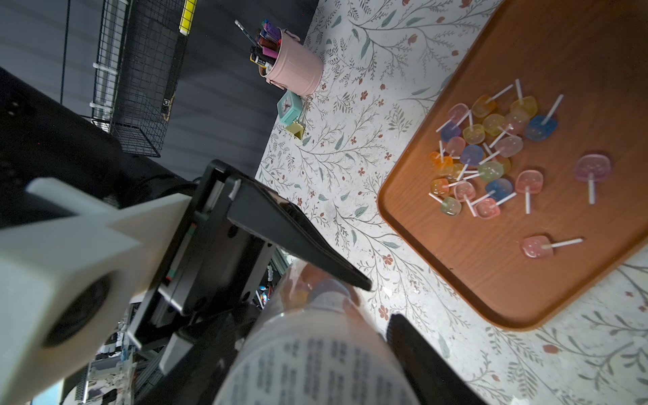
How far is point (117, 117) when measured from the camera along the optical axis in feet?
1.67

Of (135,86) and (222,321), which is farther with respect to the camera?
(135,86)

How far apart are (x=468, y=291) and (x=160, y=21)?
689 millimetres

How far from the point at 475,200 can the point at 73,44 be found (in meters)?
0.72

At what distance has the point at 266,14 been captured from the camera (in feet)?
1.88

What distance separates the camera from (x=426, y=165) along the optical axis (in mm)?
315

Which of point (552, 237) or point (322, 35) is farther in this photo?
point (322, 35)

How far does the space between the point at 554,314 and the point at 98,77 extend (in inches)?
30.39

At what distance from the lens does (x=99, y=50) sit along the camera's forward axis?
1.443 ft

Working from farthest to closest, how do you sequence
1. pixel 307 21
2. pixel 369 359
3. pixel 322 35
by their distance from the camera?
pixel 307 21
pixel 322 35
pixel 369 359

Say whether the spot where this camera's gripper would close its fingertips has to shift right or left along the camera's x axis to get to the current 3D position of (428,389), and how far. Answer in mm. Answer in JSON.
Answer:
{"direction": "right", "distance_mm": 31}

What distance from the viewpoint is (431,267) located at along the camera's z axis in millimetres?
285

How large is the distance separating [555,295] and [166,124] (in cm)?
61.4

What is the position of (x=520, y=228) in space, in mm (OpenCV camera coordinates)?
(215, 29, 234)

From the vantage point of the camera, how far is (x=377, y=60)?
405 mm

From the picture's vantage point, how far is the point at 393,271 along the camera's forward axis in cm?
33.9

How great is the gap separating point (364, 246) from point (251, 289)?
0.26m

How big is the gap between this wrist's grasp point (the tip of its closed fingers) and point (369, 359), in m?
0.05

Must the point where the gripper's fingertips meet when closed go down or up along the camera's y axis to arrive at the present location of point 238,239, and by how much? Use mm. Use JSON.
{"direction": "up", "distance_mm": 29}

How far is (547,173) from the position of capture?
0.22 metres

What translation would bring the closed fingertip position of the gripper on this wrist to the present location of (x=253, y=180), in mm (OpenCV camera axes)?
(-33, -60, 26)

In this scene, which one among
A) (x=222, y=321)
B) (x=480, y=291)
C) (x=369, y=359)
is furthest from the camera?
(x=480, y=291)

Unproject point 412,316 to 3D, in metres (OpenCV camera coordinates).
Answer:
(0.135, 0.150, 0.310)

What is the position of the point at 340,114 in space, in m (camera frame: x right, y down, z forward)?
(0.054, -0.161, 0.464)

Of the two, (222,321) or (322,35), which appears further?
(322,35)

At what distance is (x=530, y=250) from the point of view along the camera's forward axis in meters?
0.22

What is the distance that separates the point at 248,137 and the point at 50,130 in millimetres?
618
